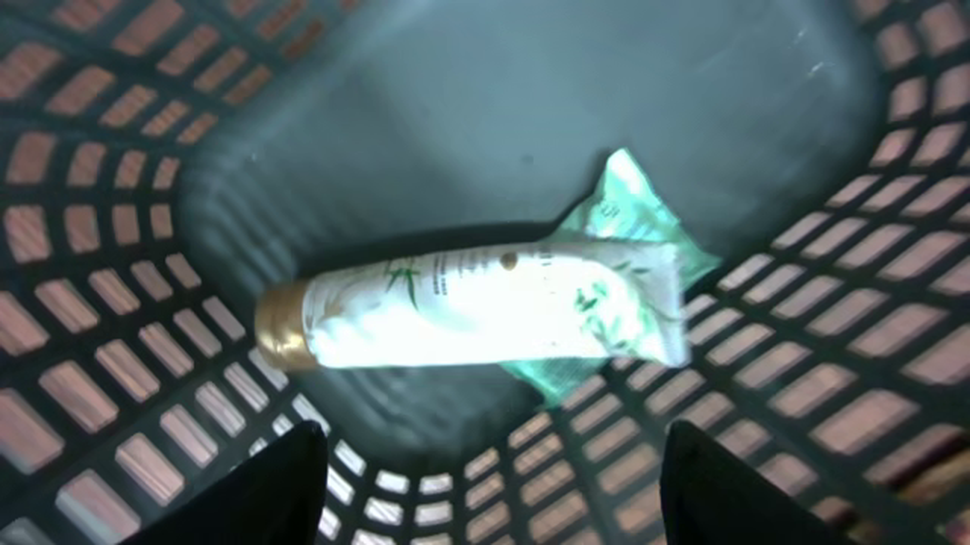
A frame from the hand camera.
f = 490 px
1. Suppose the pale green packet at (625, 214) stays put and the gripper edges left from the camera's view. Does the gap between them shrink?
no
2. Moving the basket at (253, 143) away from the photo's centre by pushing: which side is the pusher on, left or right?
right
